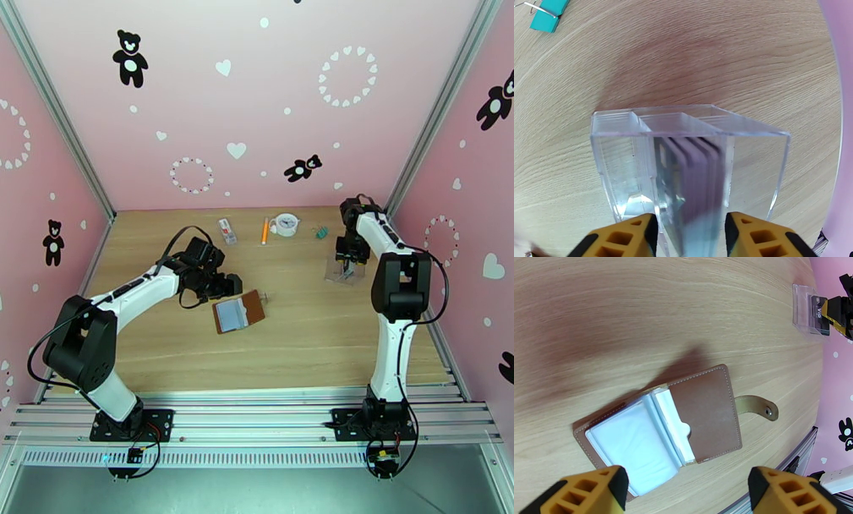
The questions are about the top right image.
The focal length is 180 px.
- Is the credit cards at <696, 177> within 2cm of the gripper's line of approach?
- no
